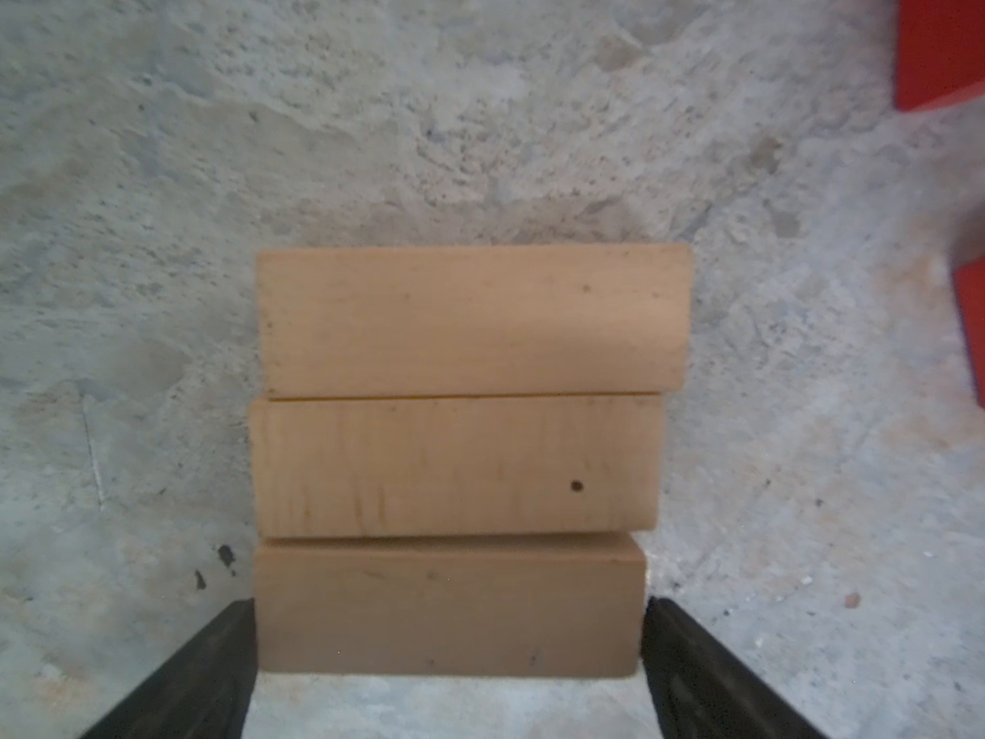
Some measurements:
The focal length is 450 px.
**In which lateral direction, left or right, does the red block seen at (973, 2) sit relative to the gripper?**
That's right.

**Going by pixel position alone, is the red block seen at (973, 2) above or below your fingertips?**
In the photo, the red block seen at (973, 2) is above the fingertips.

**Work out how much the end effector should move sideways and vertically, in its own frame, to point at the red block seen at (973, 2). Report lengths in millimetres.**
Move the gripper 83 mm right and 104 mm up.

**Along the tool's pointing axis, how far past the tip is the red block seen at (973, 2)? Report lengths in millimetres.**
It's 26 mm.

